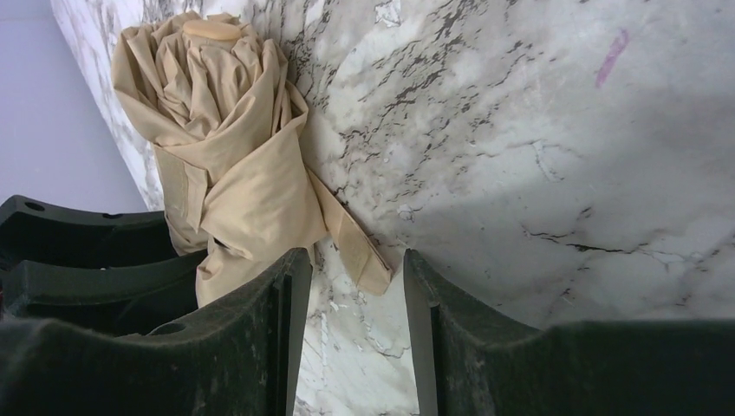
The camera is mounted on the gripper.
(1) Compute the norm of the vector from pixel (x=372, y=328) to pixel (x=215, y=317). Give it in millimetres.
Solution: Around 129 millimetres.
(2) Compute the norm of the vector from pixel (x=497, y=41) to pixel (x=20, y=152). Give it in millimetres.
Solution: Around 762 millimetres.
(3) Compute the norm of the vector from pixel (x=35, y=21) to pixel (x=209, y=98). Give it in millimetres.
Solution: Around 756 millimetres.
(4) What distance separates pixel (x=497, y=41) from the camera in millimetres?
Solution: Roughly 95 millimetres.
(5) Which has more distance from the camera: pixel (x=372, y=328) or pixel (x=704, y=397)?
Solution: Pixel (x=372, y=328) is deeper.
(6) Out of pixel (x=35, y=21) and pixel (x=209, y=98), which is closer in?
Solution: That would be pixel (x=209, y=98).
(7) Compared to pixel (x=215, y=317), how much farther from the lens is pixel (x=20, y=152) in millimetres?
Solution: Looks like 504 millimetres.
